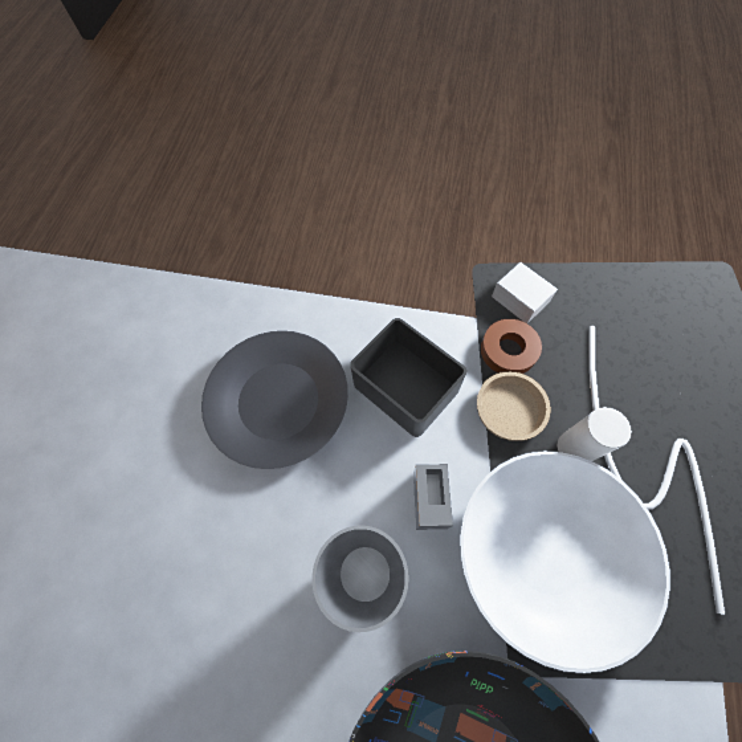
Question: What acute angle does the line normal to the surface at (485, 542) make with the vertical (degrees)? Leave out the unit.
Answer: 32

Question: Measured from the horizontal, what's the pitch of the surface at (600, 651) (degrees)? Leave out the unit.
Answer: 58

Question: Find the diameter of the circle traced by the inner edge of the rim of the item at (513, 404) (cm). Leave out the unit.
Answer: 7.3

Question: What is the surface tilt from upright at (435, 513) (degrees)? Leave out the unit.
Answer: 90

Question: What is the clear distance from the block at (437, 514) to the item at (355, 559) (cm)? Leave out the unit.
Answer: 3.5

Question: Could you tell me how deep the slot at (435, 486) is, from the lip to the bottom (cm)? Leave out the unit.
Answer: 2.8

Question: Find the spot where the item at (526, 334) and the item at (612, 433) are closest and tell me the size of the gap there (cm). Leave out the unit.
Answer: 8.3

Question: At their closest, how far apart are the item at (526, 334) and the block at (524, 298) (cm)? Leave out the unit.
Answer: 1.2

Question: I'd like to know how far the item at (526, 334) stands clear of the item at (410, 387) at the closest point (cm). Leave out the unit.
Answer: 4.7

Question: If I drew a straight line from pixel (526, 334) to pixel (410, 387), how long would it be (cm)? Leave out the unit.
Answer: 15.7

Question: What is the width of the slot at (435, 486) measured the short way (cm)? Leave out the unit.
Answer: 1.6

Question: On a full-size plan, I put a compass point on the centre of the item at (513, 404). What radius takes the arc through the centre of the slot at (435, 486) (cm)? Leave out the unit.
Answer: 13.7

